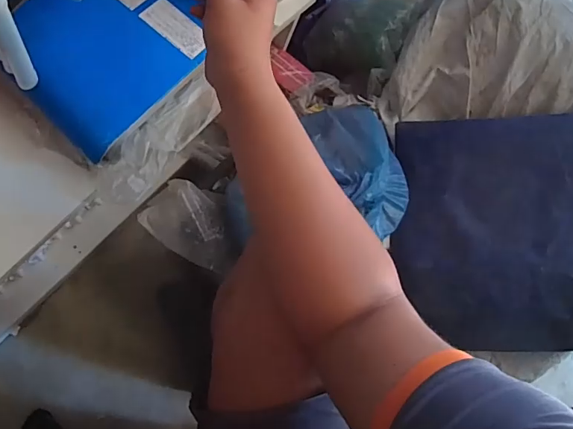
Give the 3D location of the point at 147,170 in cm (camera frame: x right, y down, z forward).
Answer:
(-17.8, -5.6, 57.0)

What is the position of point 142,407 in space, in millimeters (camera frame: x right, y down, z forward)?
(-248, 366, 773)

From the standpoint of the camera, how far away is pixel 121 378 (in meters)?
0.784

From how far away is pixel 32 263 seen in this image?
74.8 centimetres

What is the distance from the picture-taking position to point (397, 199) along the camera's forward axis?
2.432ft

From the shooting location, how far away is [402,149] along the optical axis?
801 millimetres

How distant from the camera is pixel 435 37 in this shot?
2.666 ft

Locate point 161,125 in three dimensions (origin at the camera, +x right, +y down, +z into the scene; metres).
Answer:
(-0.160, -0.116, 0.572)

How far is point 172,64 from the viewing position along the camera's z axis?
55.5 centimetres

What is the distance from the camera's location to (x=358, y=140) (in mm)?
735

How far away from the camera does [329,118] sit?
76.9 cm

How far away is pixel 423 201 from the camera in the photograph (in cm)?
78.5
